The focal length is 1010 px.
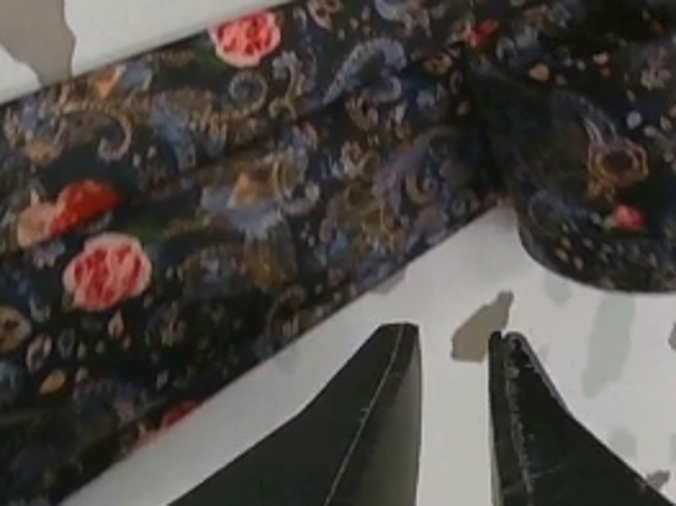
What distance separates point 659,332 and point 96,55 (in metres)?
0.15

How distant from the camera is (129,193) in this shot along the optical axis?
16.2 cm

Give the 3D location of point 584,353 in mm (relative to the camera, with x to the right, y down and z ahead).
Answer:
(58, 23, 231)

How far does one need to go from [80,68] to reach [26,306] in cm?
3.8

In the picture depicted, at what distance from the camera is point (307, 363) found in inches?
7.50

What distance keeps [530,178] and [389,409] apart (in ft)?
0.26

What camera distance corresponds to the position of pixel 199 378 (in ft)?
0.56

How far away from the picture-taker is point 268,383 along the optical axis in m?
0.19

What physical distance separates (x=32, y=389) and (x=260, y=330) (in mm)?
37

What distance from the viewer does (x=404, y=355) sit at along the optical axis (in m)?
0.13

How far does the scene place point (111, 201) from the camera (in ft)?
0.53

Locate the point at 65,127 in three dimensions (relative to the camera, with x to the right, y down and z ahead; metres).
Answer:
(-0.040, -0.019, 0.156)

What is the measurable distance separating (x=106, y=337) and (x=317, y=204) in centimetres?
4.0

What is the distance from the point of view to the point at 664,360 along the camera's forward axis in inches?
9.73

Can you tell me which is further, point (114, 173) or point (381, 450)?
point (114, 173)

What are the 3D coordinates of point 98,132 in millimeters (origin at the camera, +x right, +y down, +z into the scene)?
(-36, -19, 159)

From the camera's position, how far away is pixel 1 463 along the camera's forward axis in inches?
6.01

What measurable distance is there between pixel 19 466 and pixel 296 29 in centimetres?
8.0

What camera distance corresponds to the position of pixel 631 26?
0.614ft
